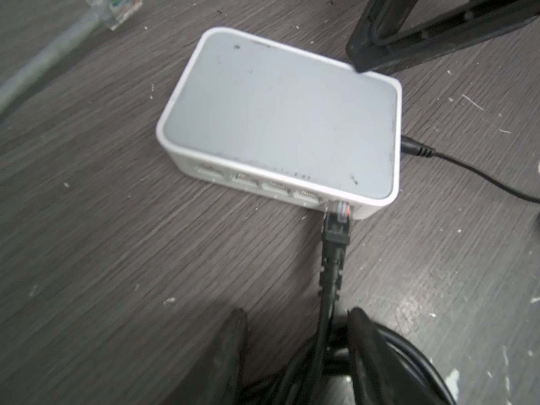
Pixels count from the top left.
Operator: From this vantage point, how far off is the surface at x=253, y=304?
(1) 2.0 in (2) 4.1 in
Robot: 2
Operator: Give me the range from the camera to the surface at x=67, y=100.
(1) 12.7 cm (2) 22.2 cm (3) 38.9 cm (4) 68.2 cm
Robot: 1
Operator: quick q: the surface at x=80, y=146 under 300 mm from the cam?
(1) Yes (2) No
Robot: 1
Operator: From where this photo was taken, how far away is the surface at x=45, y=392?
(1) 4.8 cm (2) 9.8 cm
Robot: 2
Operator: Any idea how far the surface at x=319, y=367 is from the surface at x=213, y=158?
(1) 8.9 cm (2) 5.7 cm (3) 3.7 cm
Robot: 1
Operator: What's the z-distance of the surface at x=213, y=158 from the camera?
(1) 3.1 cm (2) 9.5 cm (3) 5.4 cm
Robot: 2
